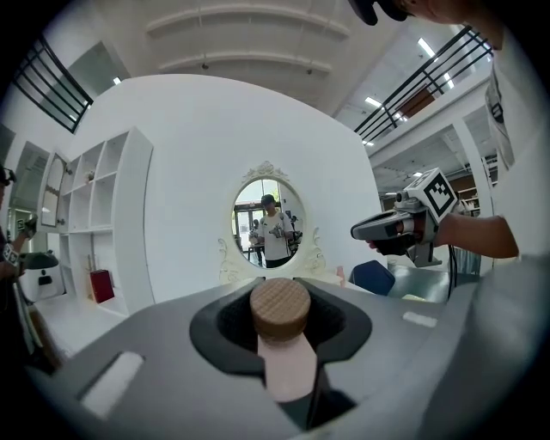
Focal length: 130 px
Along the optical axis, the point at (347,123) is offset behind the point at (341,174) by one hundred seventy-nine centimetres.
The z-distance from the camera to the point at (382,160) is three hundred eighteen centimetres.
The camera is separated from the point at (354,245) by eighty-eight centimetres.
